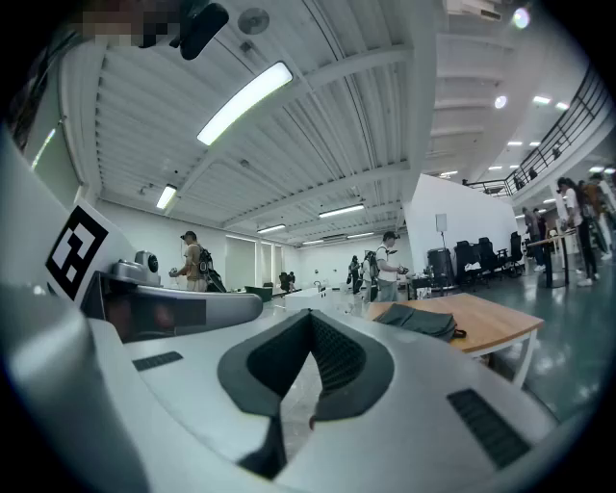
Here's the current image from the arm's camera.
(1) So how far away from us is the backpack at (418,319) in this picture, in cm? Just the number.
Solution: 70.0
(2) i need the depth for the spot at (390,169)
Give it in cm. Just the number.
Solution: 234.8
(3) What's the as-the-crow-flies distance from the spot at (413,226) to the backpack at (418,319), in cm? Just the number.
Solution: 351.7
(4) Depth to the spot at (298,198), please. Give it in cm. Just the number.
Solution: 325.5
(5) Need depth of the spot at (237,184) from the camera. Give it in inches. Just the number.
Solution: 108.5
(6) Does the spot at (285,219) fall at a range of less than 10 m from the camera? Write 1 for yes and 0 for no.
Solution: 1
